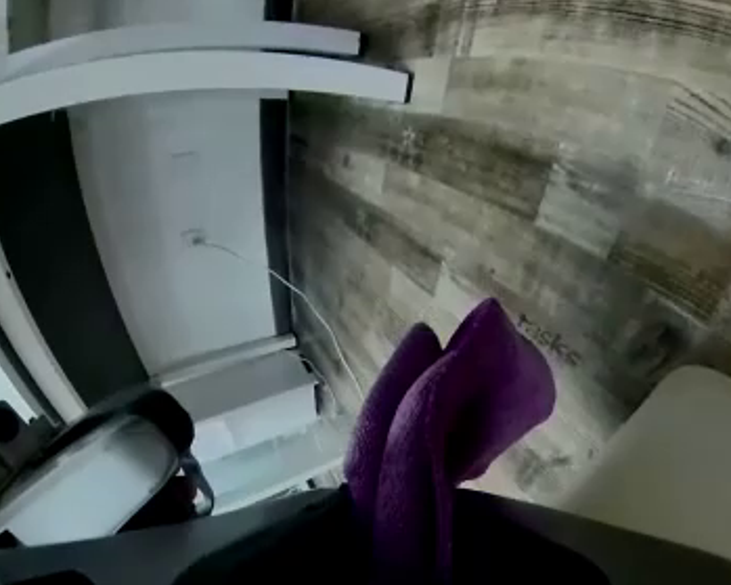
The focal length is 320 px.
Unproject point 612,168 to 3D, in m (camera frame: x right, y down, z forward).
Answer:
(0.248, -0.135, 0.266)

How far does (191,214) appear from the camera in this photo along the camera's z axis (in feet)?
3.71

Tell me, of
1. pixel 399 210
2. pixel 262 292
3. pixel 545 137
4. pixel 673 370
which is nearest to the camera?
pixel 673 370

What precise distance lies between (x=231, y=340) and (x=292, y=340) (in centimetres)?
29.7

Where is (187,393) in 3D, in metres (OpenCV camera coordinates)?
(-0.812, 0.433, 1.303)

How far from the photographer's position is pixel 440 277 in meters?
0.54

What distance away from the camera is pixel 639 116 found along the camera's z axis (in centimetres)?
22.9

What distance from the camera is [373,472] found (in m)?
0.09

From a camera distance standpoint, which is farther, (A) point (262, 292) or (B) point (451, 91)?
(A) point (262, 292)

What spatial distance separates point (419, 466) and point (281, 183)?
130.1 centimetres

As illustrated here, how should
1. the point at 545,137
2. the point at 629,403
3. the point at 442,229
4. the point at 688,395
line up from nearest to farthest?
the point at 688,395
the point at 629,403
the point at 545,137
the point at 442,229

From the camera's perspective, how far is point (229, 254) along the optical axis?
1.28 meters

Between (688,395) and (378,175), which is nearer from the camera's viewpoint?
(688,395)

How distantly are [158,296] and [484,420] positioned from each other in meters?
1.40

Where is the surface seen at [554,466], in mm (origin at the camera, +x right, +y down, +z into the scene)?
(273, 249, 371)

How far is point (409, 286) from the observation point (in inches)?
24.87

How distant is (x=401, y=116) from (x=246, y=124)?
76.6cm

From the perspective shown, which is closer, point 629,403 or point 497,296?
point 629,403

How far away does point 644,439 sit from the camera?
0.501 feet

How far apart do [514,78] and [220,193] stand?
1090mm

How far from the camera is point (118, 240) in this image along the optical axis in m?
1.01

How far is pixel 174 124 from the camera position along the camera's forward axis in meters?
0.96

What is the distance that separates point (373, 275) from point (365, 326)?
0.537 feet
